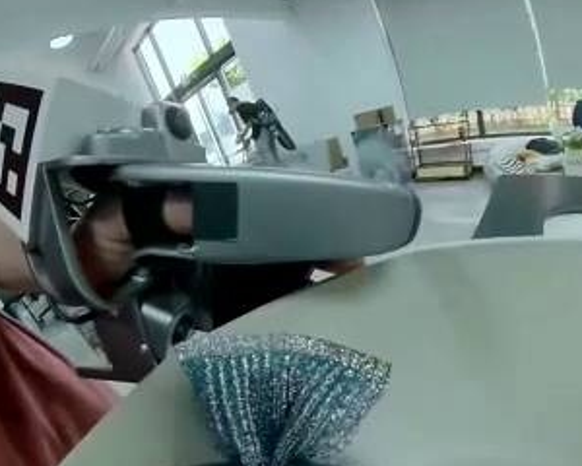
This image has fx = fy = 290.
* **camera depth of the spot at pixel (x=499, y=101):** 3148 mm.
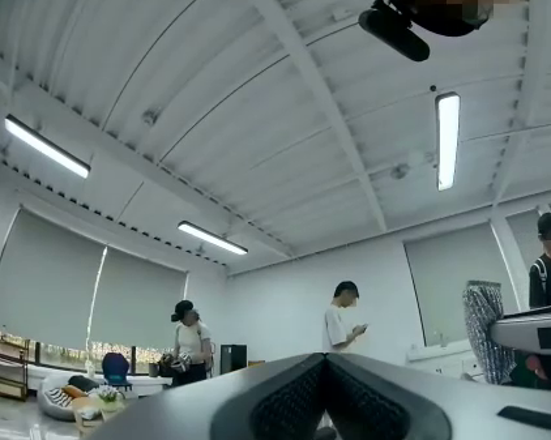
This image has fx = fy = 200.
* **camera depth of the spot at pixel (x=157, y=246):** 3768 mm.
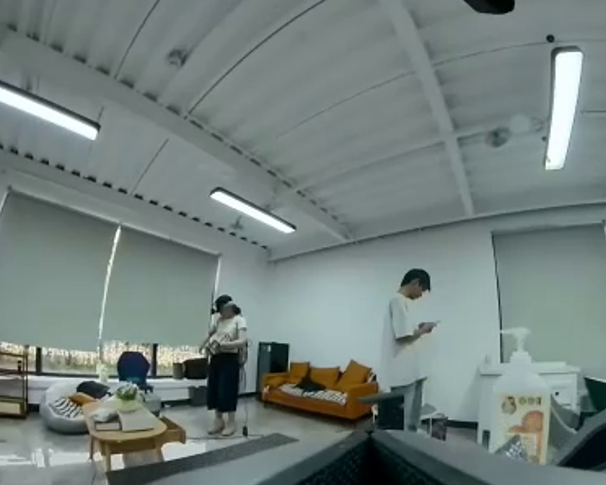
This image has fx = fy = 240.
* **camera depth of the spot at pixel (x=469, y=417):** 1898 mm.
